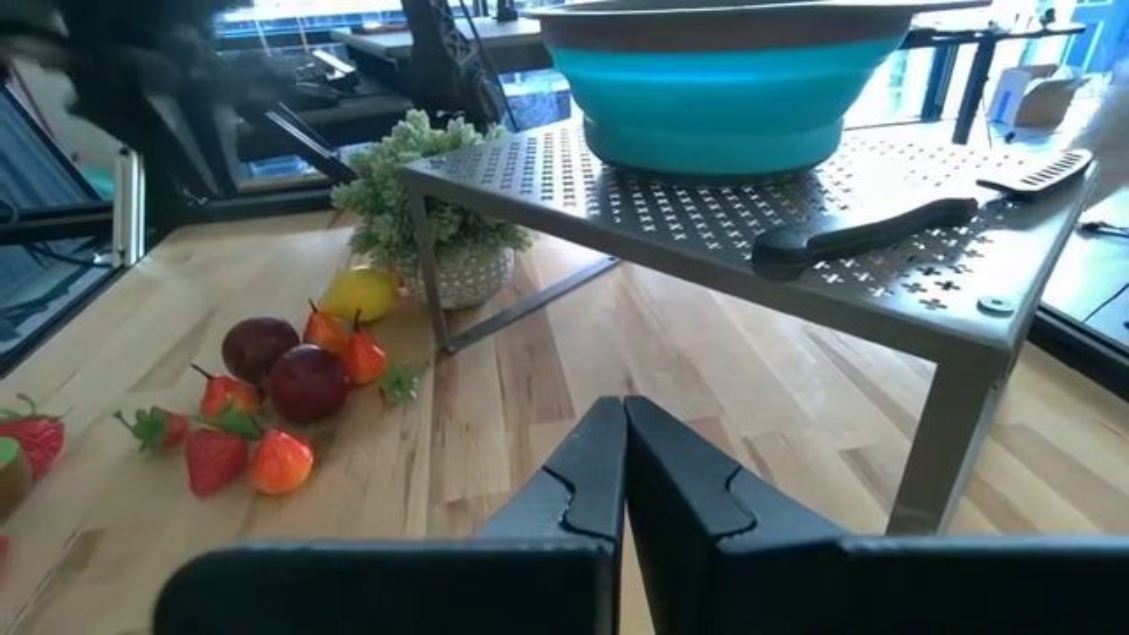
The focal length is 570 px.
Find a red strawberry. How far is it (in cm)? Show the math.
Position in the image: (217, 450)
Opposite edges: (217, 431), (217, 491)
Apparent size = 491 - 431 = 60 px
Actual size ≈ 3.2 cm
Depth = focal length * actual size / apparent size = 570 * 3.2 / 60 = 30.4 cm
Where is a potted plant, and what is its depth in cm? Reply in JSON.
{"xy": [480, 240], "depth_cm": 41.4}
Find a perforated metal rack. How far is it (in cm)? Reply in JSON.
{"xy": [935, 297], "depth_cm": 18.3}
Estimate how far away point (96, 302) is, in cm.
51.6
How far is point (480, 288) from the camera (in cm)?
44.4
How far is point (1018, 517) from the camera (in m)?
0.27
